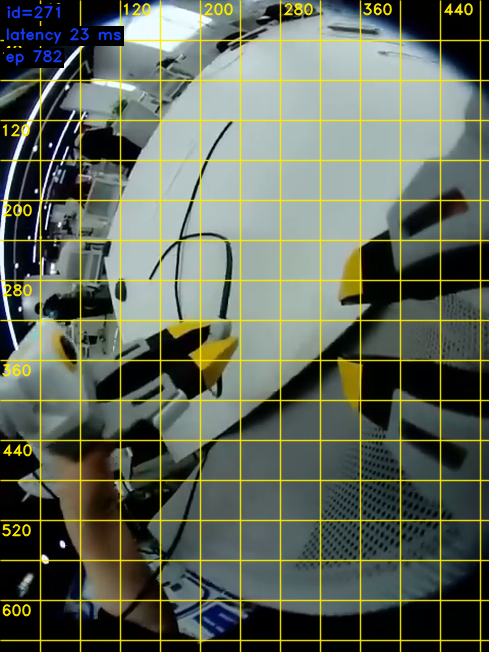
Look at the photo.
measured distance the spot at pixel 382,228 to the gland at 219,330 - 20.6 cm
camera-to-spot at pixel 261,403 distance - 31.1 cm
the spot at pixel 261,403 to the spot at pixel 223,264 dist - 23.2 cm
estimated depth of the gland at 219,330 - 18.0 cm
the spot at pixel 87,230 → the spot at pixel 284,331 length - 569.8 cm
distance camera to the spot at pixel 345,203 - 20.8 cm
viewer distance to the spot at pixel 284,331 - 27.7 cm
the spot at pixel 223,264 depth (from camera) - 34.6 cm
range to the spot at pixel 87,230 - 372.6 cm
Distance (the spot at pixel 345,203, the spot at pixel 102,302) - 367.0 cm
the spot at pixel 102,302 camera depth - 291.3 cm
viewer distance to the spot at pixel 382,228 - 18.4 cm
